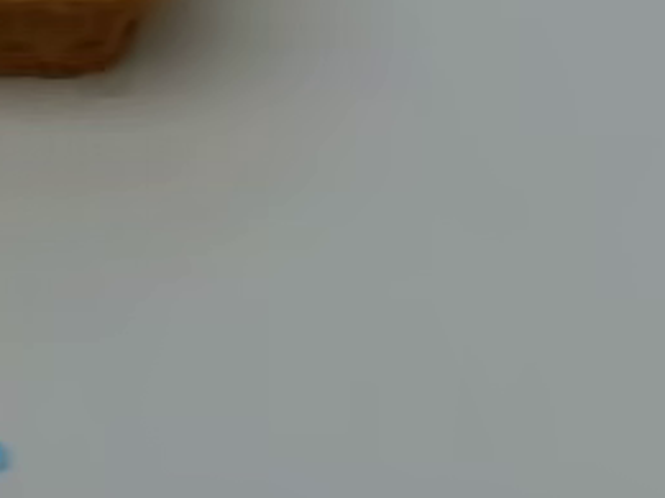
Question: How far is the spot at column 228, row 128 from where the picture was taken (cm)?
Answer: 53.8 centimeters

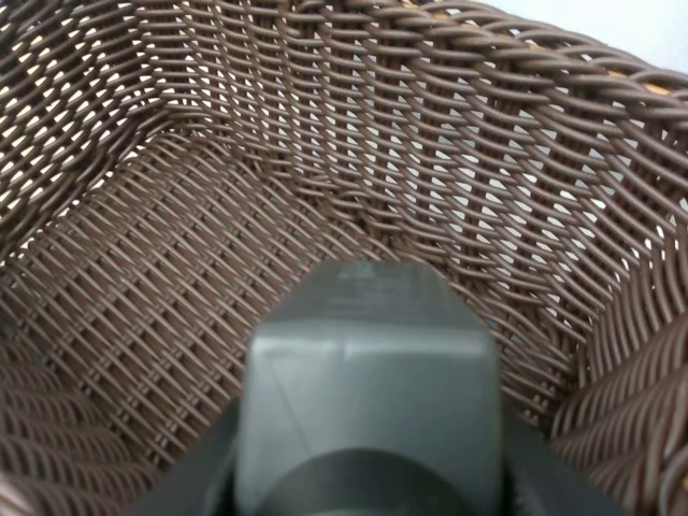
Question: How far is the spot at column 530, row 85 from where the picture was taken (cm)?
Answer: 19.5 centimeters

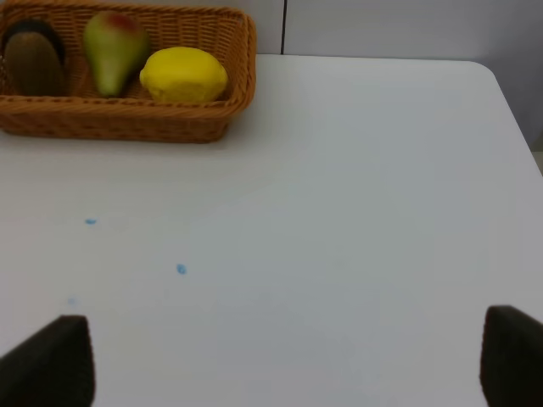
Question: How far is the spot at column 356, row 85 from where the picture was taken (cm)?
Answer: 63.8 centimeters

